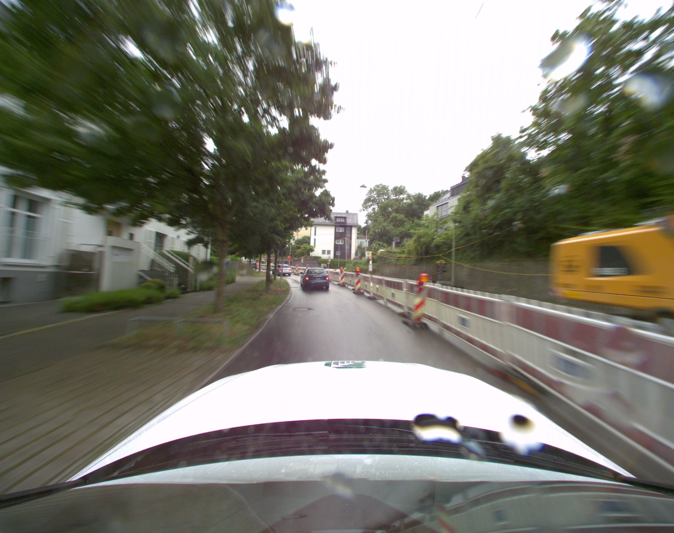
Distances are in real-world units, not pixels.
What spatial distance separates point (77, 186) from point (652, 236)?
8.43 m

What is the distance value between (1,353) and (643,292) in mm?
9303

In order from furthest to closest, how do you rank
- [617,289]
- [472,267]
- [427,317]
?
[472,267] → [427,317] → [617,289]

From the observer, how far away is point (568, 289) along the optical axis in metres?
4.54

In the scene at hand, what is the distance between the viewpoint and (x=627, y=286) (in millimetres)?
3525

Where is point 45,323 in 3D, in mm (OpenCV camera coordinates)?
(-6442, 1244, 5487)

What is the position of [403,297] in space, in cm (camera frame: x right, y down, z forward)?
(193, 100, 788)

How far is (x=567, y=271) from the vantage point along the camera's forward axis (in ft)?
15.0

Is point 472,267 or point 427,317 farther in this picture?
point 472,267

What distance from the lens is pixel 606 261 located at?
12.6 ft

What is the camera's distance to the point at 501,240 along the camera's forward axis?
1538 centimetres

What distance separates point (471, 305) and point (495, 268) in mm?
12885

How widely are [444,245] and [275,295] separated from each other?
14792 millimetres

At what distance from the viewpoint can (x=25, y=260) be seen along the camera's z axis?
819cm

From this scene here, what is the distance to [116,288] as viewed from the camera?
31.1 ft

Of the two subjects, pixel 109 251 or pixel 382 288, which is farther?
pixel 109 251

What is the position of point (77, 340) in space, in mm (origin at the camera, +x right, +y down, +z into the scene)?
(-4831, 1363, 4612)

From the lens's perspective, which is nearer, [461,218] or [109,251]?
[109,251]

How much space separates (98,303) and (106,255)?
3.35m

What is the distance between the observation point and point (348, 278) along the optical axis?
17.9 m

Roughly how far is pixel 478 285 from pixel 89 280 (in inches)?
777

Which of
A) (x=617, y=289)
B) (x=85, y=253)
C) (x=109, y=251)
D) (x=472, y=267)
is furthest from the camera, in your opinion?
(x=472, y=267)

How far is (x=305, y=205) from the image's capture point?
11035 millimetres
